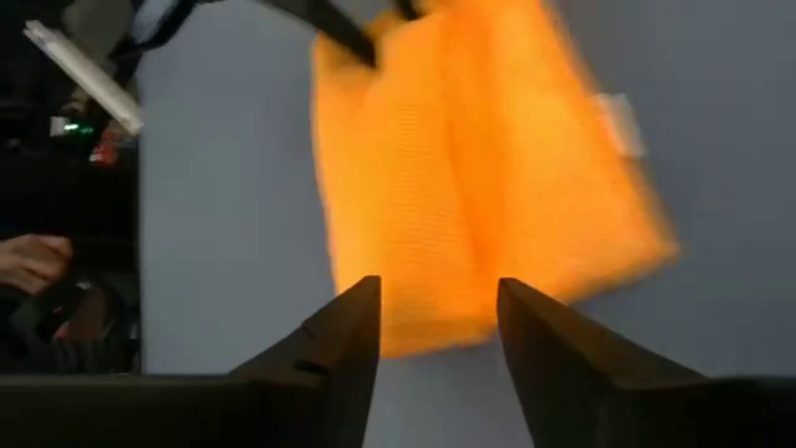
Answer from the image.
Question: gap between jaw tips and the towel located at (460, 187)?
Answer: 6.4 centimetres

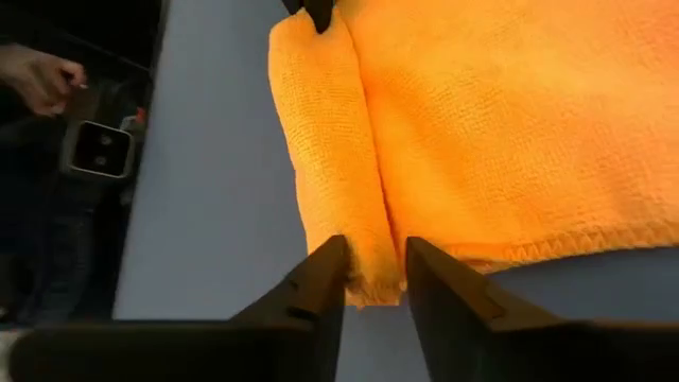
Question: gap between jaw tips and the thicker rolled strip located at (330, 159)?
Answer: 4.0 centimetres

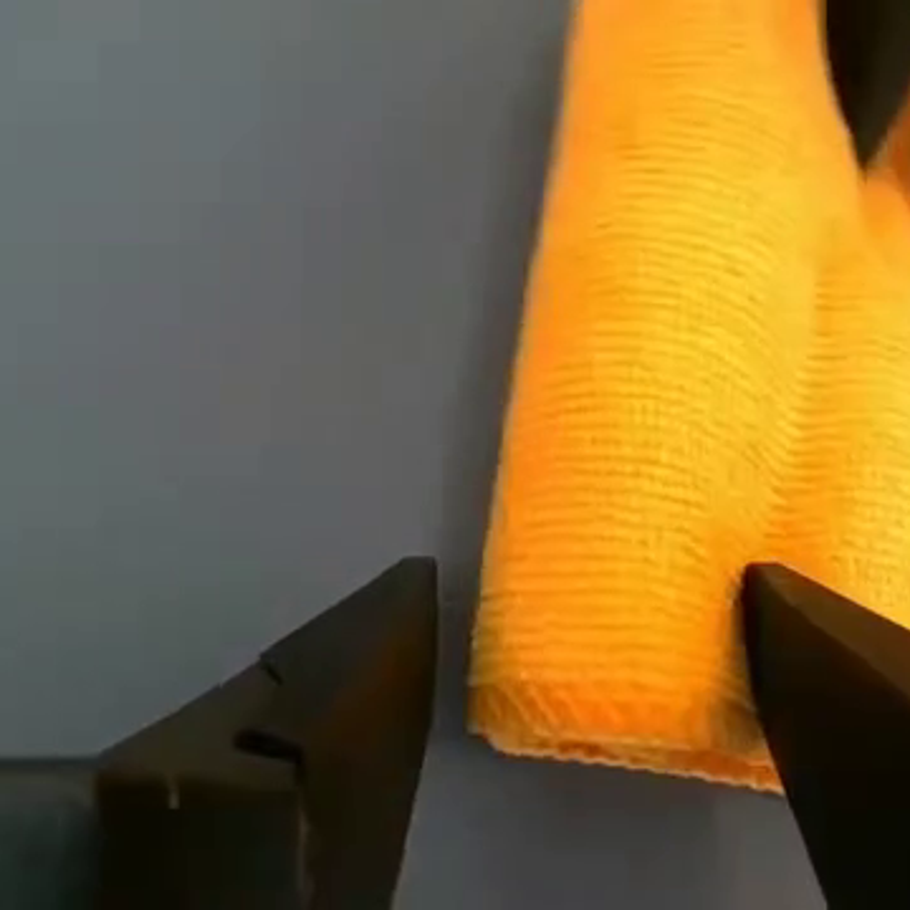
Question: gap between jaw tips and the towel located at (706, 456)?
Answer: 2.5 centimetres

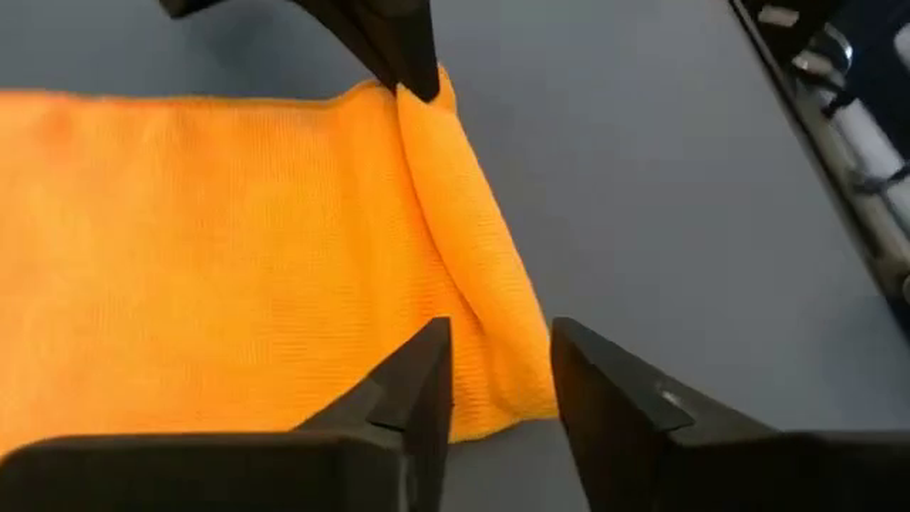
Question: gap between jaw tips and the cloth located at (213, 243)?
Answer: 10.9 centimetres

